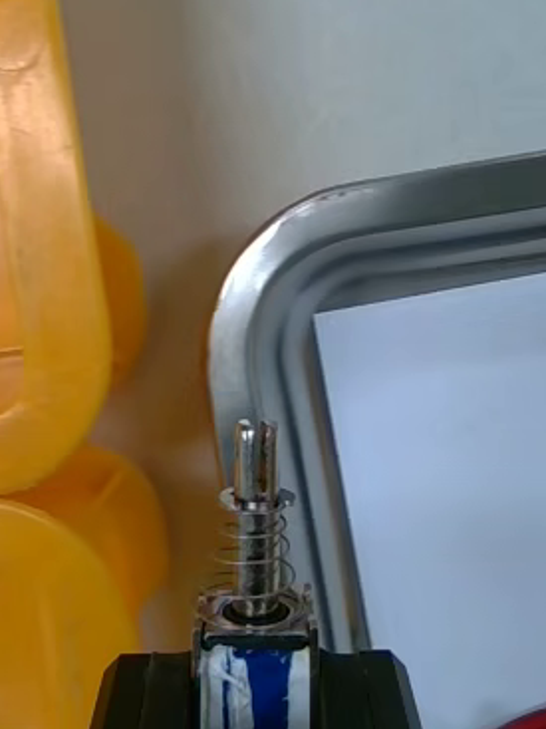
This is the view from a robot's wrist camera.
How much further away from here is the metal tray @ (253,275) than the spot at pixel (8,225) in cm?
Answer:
about 3.6 cm
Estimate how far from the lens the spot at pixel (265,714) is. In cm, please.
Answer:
about 9.6 cm
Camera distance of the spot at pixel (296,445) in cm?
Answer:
about 19.7 cm
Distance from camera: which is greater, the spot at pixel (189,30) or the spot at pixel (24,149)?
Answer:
the spot at pixel (189,30)
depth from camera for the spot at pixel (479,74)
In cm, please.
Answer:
about 19.1 cm
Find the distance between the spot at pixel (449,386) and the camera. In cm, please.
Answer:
about 20.1 cm
